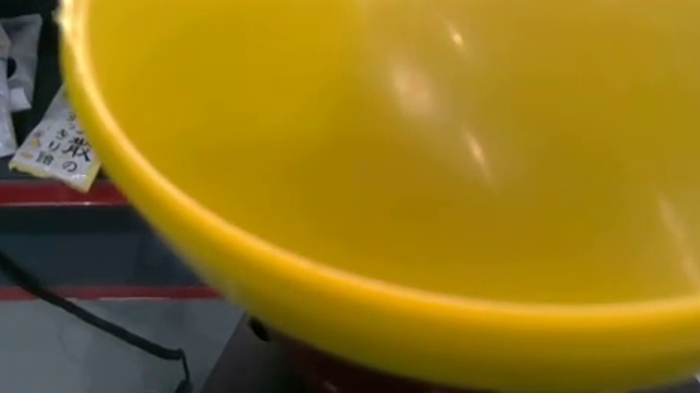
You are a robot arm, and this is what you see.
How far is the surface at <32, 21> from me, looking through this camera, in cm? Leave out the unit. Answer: 86.2
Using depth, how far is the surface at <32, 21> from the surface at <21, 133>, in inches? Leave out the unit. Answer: 8.0
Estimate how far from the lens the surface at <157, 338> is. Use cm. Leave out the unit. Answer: 115.7
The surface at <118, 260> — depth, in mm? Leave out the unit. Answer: 1132
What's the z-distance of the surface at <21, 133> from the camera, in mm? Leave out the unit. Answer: 797
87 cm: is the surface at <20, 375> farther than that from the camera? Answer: yep
